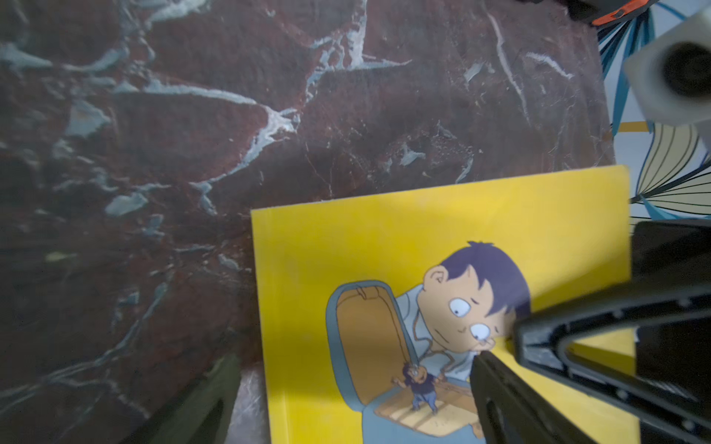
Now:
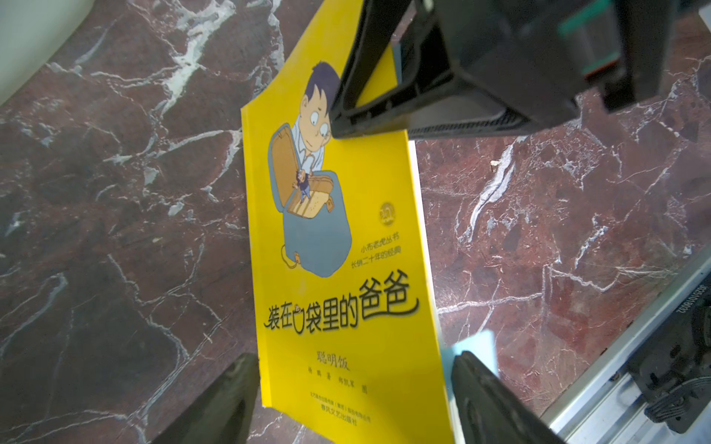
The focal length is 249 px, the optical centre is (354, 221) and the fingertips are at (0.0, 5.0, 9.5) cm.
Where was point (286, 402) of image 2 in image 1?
out of view
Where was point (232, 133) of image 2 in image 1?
[269, 113]
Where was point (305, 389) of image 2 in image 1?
out of view
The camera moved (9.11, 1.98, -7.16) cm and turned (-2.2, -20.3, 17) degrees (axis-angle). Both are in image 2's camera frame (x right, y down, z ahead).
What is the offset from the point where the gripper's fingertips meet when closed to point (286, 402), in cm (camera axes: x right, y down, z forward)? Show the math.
Same point in image 1: out of view, so can't triangulate
Depth ~ 15.9 cm
Right of the camera ~ -4.3 cm
Down from the camera ~ 10.8 cm
Offset = (right, down, depth) - fingertips = (-4.3, 10.8, 15.9) - (0.0, 5.0, 9.5) = (-4.3, 5.8, 6.4) cm
If I closed now, would that point be between the fingertips? no
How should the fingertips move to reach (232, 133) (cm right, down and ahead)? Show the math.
Same point in image 1: (269, 113)
Lens distortion: small
With the camera's turn undone = (269, 113) rotated by (2.2, 20.3, -17) degrees = (331, 125)
Disparity in x = 331 - 232 = 99 px
Pixels from centre = 331 - 354 = -23 px
Depth = (focal length * move right - pixels from centre * move ahead) / disparity = (249 * 9.11 - (-23) * (-7.16)) / 99 = (2268.39 - 164.68) / 99 = 2103.71 / 99 = 21.2 cm
Right of the camera ~ -10.4 cm
Down from the camera ~ -7.0 cm
Offset = (right, down, depth) - fingertips = (-10.4, -7.0, 21.2) - (0.0, 5.0, 9.5) = (-10.4, -12.0, 11.7) cm
If I closed now, would that point be between the fingertips? no
